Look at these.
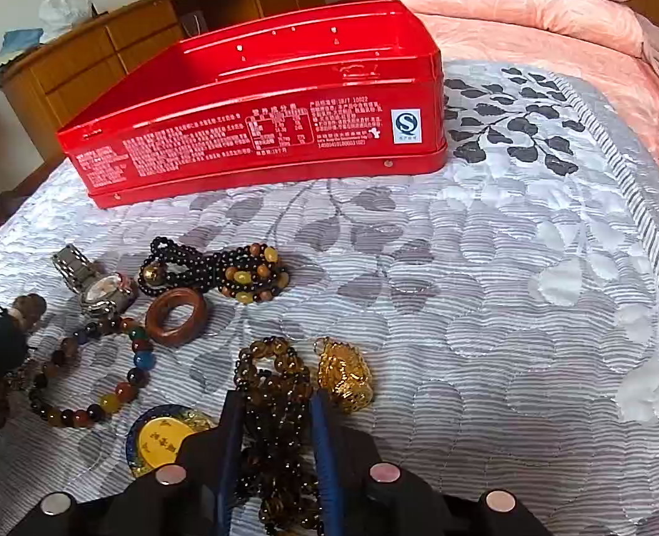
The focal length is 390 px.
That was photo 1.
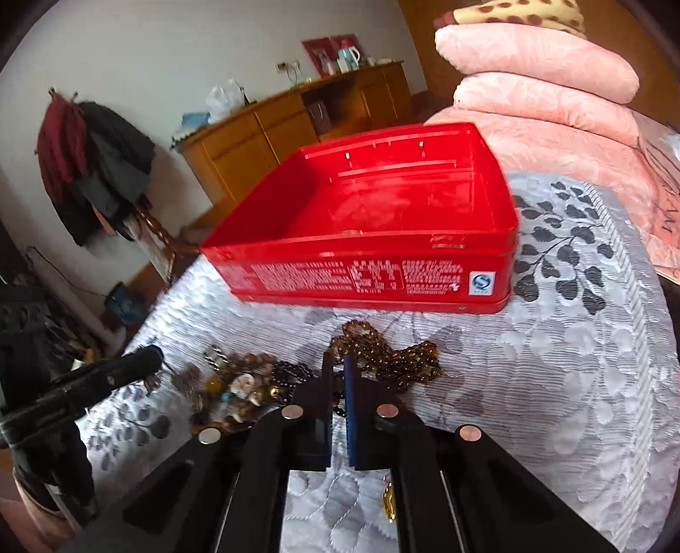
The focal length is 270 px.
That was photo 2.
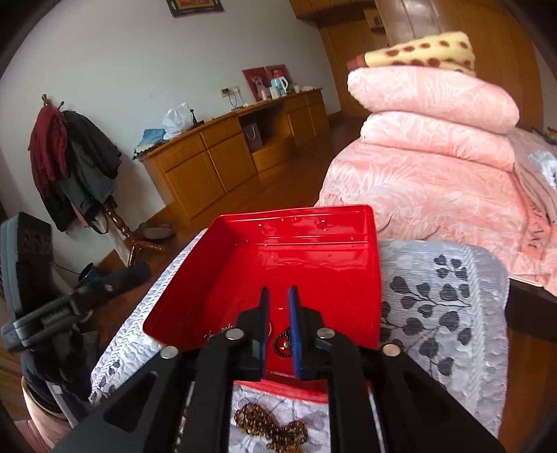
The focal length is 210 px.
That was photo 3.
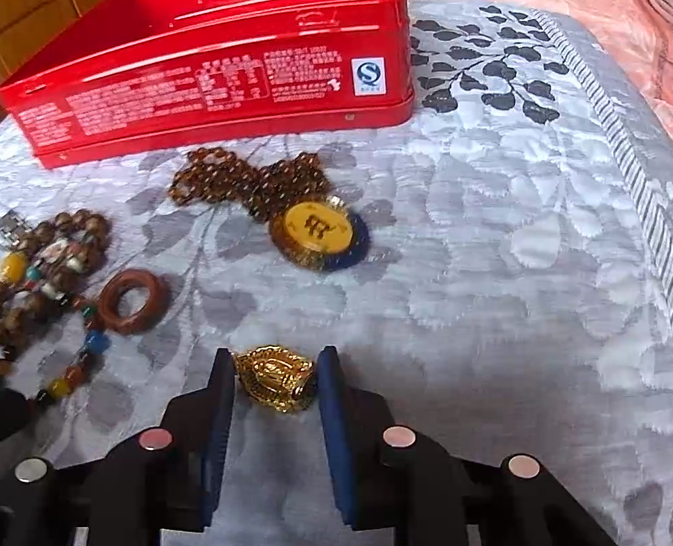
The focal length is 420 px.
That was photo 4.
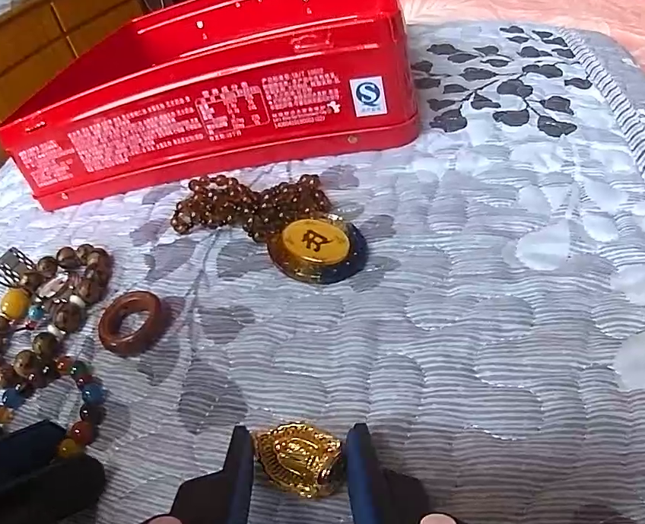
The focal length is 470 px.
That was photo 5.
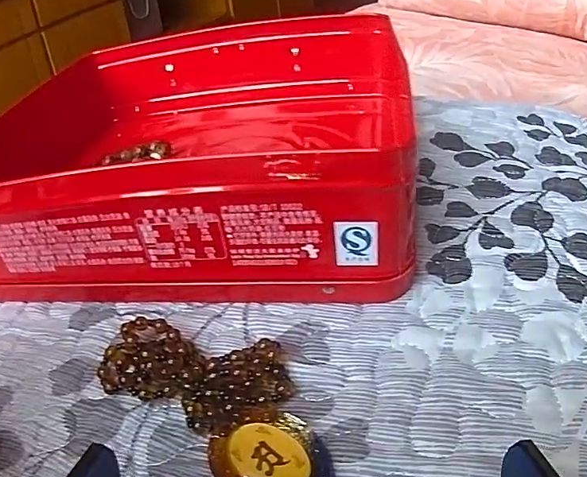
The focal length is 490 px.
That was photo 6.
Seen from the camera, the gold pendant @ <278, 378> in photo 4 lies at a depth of 5 in.
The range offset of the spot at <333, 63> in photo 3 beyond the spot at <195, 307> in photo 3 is 99 in.
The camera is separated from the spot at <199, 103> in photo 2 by 56 in.
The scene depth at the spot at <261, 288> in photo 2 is 9 in.
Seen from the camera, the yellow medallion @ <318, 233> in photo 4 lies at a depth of 6 in.
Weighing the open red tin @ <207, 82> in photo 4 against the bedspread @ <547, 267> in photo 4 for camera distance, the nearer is the bedspread.
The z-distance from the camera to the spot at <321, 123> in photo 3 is 94 in.
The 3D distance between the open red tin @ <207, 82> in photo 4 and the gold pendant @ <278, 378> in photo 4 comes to 6 in.
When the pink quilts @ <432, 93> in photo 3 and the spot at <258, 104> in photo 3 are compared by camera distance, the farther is the spot at <258, 104> in photo 3.
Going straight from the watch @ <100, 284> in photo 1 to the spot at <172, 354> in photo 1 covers 3 in.
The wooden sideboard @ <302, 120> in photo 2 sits 63 in from the camera.
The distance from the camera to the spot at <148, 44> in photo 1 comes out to 55 in.
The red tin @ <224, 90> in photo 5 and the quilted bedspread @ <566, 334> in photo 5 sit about 7 in from each other.
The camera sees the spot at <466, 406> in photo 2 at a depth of 5 in.
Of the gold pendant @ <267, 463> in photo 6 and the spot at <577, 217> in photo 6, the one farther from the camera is the spot at <577, 217> in photo 6.
